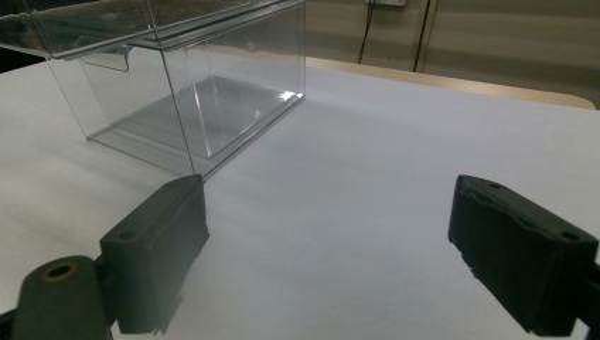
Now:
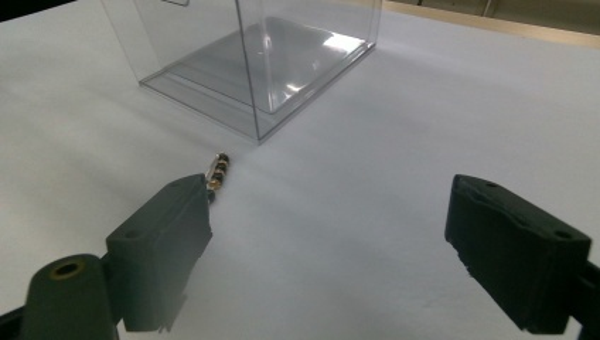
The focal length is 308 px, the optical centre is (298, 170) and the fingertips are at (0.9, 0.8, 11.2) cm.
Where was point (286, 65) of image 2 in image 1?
[222, 116]
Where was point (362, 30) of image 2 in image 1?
[292, 83]
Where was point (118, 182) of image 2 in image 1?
[62, 228]
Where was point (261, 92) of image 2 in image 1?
[198, 141]
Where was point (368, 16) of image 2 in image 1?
[295, 71]
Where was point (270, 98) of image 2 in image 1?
[208, 145]
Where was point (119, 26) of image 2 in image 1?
[67, 89]
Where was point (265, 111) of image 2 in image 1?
[202, 156]
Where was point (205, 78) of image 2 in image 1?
[151, 131]
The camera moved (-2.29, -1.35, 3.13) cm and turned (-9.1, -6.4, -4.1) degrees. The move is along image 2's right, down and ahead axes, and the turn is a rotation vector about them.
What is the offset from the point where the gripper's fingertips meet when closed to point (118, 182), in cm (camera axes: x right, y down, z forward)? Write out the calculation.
In image 1: (62, 228)
Lens distortion: small
With the camera's turn undone = (62, 228) rotated by (9.1, 6.4, 4.1) degrees = (113, 162)
Disparity in y = 162 - 182 = -20 px
Pixels from centre = 162 - 170 = -8 px
Depth = (focal length * move down - pixels from centre * move ahead) / disparity = (308 * (-1.35) - (-8) * 3.13) / (-20) = (-415.8 - (-25.04)) / (-20) = -390.76 / (-20) = 19.5 cm
Right of the camera ≈ -11.5 cm
Down from the camera ≈ 0.7 cm
From the fingertips = (right, down, depth) - fingertips = (-11.5, 0.7, 19.5) - (0.9, 0.8, 11.2) = (-12.4, -0.1, 8.3) cm
If I closed now, would that point be between the fingertips? no
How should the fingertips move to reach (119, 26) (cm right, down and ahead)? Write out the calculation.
In image 1: (67, 89)
Lens distortion: small
With the camera's turn undone = (67, 89) rotated by (9.1, 6.4, 4.1) degrees = (113, 27)
Disparity in x = 113 - 119 = -6 px, too small to triangulate
Depth by eye ≈ 25.0 cm
Right of the camera ≈ -14.7 cm
Down from the camera ≈ -11.9 cm
From the fingertips = (right, down, depth) - fingertips = (-14.7, -11.9, 25.0) - (0.9, 0.8, 11.2) = (-15.6, -12.7, 13.8) cm
If I closed now, would that point be between the fingertips? no
